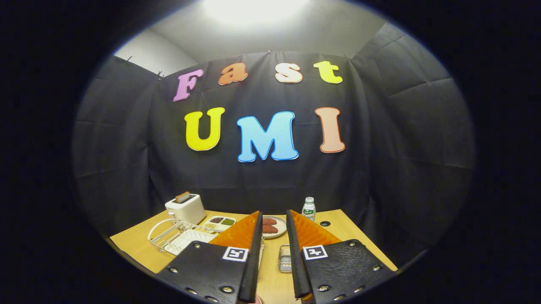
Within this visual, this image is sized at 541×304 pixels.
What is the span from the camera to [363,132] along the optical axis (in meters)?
0.731

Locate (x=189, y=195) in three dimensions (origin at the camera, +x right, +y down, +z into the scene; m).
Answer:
(-0.467, 0.239, 0.636)

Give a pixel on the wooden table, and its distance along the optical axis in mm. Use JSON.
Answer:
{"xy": [338, 230], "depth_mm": 510}

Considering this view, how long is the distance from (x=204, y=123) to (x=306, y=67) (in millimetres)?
822

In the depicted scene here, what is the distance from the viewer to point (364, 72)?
0.640m

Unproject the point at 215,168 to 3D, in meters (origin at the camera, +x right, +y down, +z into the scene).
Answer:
(-0.355, 0.074, 0.778)

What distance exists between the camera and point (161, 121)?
2.428 feet

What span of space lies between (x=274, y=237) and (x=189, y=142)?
789 mm

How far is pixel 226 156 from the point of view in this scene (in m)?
0.777

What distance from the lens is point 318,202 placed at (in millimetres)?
755

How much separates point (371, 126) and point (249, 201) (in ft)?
3.106

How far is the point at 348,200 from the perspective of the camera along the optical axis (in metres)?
0.759

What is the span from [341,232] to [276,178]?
1.578 feet

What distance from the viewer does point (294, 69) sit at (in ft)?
2.508

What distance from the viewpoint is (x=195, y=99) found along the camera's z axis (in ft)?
2.506
